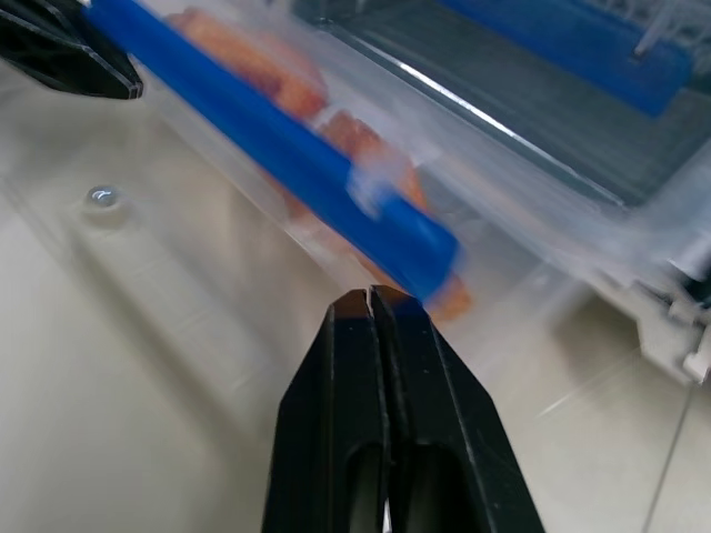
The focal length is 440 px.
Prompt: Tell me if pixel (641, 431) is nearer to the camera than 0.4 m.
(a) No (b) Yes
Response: (b) Yes

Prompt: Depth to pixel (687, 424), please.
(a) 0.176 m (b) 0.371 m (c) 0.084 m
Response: (a) 0.176 m

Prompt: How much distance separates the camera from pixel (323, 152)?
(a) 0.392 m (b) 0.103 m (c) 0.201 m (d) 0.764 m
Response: (b) 0.103 m

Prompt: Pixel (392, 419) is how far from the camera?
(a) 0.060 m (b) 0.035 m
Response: (a) 0.060 m

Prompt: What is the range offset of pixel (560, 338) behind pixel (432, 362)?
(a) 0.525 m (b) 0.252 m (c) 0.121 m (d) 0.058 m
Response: (c) 0.121 m

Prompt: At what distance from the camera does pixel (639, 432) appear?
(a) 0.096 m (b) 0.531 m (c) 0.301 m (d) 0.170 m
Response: (d) 0.170 m

